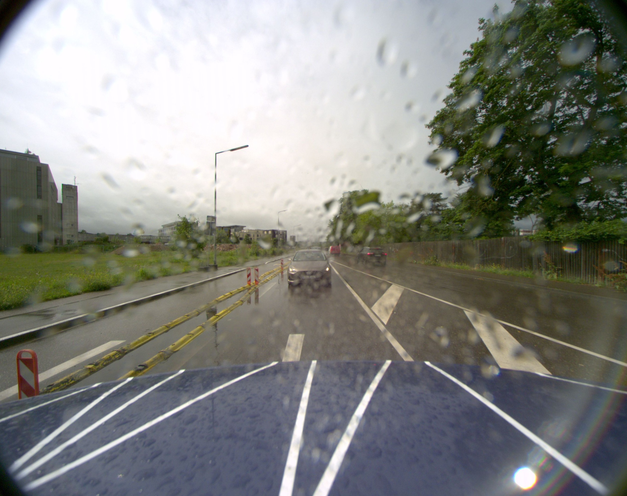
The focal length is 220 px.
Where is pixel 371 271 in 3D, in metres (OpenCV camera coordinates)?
(3.87, 1.45, 14.99)

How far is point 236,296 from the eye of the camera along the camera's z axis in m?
7.68

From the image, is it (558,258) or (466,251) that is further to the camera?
(466,251)

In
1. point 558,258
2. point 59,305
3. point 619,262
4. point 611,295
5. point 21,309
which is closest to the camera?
point 21,309

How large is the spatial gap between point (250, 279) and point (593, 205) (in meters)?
26.1

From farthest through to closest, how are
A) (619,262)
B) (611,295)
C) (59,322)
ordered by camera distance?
(619,262)
(611,295)
(59,322)

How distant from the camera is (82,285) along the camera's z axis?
736 cm

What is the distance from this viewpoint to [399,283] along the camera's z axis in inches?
393

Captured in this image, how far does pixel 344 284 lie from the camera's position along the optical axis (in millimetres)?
9849

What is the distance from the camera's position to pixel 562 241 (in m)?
9.54

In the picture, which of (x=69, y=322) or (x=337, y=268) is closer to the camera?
(x=69, y=322)

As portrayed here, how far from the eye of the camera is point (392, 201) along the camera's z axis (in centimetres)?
3445

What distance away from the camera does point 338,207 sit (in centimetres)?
5416

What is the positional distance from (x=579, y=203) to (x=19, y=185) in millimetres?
102957

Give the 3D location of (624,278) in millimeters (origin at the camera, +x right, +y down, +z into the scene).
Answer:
(10982, 1001, 7803)

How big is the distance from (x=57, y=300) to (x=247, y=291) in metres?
5.32

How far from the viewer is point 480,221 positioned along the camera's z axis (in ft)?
203

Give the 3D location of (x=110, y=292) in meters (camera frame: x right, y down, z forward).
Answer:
(-7.37, 1.50, 7.96)

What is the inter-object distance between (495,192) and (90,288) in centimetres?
2599

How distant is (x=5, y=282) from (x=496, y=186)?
1313 inches

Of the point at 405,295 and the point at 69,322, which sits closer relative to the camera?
the point at 69,322

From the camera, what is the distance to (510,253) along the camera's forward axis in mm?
12219

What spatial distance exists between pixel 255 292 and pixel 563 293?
1106 centimetres
